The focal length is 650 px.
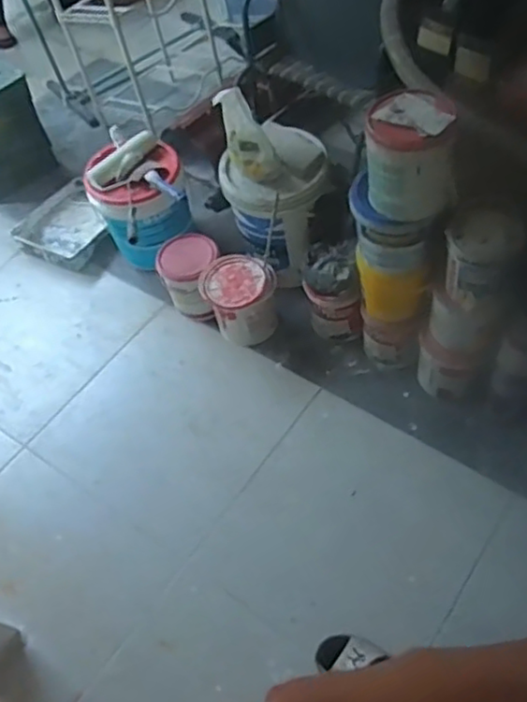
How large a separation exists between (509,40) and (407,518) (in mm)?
1092

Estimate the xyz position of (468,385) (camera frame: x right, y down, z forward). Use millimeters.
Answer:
(531, 90, 1649)

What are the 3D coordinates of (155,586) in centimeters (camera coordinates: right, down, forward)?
(-25.8, 57.1, 159.6)

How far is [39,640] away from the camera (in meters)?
1.54

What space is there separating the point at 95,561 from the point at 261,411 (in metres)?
0.56

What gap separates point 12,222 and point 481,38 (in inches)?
66.14

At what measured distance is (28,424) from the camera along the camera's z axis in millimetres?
1926

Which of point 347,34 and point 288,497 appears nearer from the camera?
point 288,497

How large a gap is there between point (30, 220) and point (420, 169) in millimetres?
1521

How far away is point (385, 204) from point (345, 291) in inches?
16.19

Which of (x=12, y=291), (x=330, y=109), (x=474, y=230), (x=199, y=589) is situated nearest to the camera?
(x=474, y=230)

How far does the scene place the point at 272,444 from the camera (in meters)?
1.73

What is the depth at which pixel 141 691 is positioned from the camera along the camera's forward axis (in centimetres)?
145.5

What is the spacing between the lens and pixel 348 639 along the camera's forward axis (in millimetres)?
1408

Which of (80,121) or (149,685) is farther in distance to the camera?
(80,121)

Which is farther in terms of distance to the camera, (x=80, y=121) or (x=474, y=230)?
(x=80, y=121)

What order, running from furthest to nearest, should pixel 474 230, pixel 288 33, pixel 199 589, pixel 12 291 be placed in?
1. pixel 12 291
2. pixel 288 33
3. pixel 199 589
4. pixel 474 230

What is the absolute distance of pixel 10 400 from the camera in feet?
6.49

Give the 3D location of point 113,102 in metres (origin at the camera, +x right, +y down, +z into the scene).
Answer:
(-0.569, -0.956, 2.624)

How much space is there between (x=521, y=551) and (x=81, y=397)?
1.27 metres

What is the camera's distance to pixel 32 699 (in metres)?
1.44

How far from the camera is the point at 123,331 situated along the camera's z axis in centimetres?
207.9

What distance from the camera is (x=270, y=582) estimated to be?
61.10 inches
